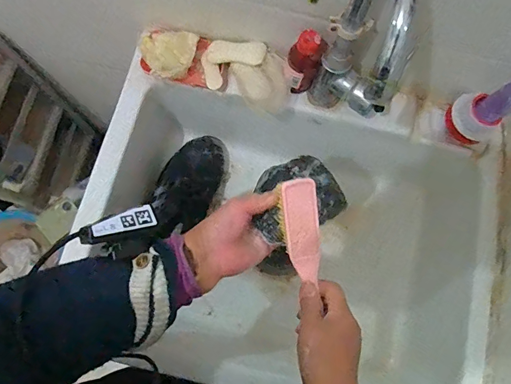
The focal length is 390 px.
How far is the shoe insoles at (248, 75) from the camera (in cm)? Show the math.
Opposite edges: (200, 58), (290, 94)
True span ≈ 14.3 cm
Span in the image = √((290 - 200)² + (94 - 58)²) = 97 px
Distance from the camera = focal length × true span / span in the image = 390 × 14.3 / 97 = 57.5 cm
